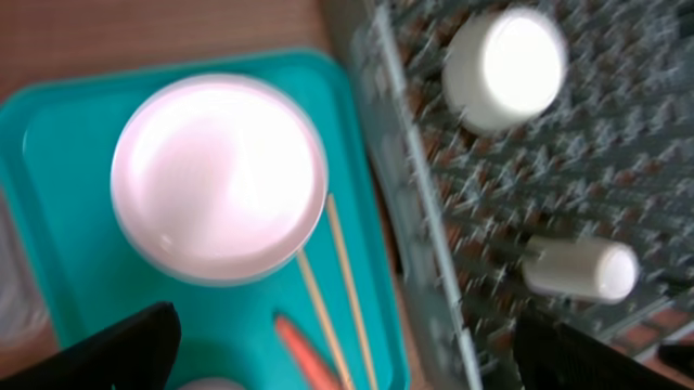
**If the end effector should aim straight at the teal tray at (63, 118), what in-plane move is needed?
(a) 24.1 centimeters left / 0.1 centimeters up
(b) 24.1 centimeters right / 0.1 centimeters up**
a

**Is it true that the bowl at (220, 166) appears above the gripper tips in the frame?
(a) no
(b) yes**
b

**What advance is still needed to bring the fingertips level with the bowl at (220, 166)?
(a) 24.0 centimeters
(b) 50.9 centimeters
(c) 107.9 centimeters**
a

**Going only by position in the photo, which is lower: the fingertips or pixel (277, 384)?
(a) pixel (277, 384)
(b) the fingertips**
a

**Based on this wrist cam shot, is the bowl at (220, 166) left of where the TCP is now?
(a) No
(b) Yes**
b

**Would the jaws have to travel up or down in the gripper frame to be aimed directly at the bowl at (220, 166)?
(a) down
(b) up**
a

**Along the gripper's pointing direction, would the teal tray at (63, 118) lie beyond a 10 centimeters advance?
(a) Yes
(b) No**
a

